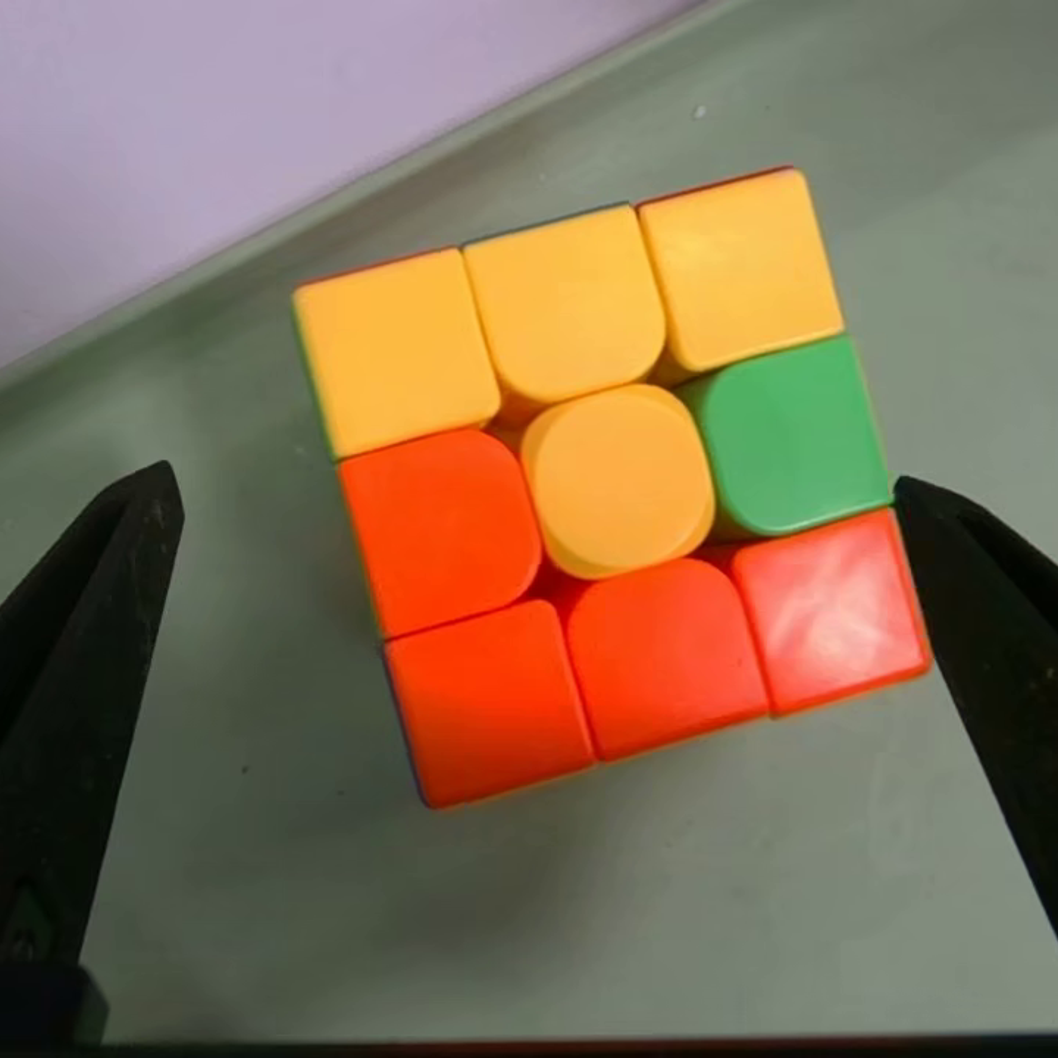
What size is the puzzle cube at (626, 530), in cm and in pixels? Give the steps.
Physical size ≈ 5.5 cm
Edge pixels: (546, 223), (681, 738)
Size in the image = √((681 - 546)² + (738 - 223)²) = 532 px
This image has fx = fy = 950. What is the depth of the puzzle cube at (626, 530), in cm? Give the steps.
Distance from the camera = focal length · physical size / size in the image = 950 · 5.5 / 532 = 9.8 cm
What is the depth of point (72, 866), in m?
0.085
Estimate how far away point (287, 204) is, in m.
0.155
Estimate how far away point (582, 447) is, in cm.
9.8
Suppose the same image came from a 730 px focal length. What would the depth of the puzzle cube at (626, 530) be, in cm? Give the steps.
Distance from the camera = focal length · physical size / size in the image = 730 · 5.5 / 532 = 7.5 cm
